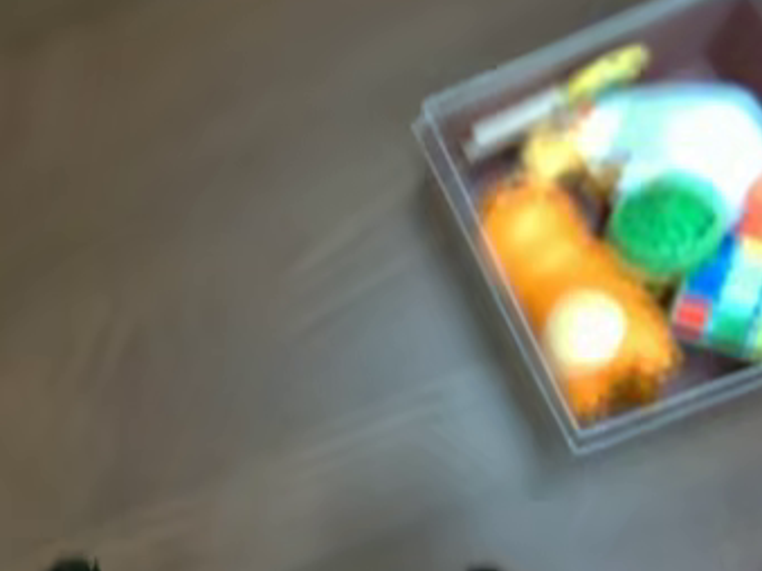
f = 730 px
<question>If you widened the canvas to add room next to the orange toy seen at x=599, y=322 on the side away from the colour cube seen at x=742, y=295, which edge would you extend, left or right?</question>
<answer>left</answer>
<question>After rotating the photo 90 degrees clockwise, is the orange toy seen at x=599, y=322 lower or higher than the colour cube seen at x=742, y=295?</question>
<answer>higher</answer>
